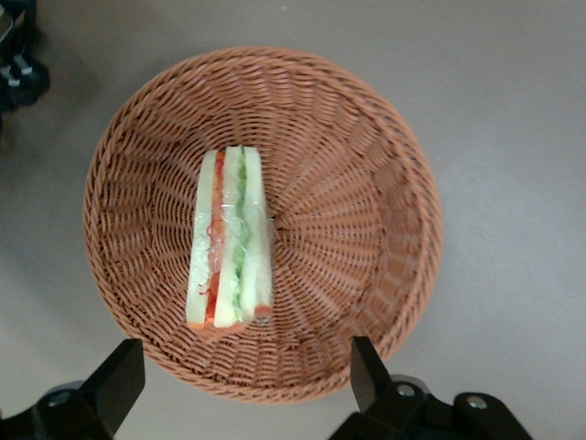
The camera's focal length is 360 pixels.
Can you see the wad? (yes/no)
No
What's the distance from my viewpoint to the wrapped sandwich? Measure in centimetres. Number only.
24.5
